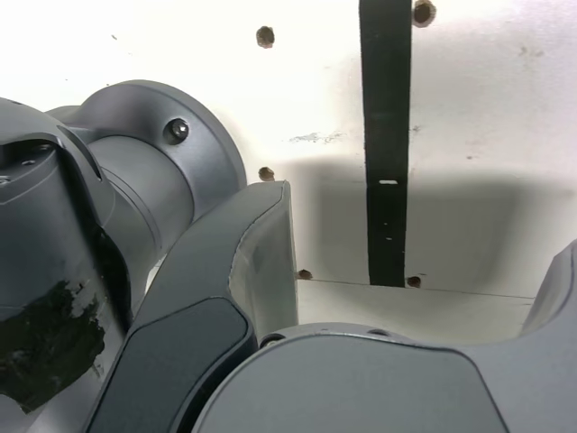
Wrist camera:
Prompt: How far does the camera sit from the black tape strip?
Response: 0.138 m

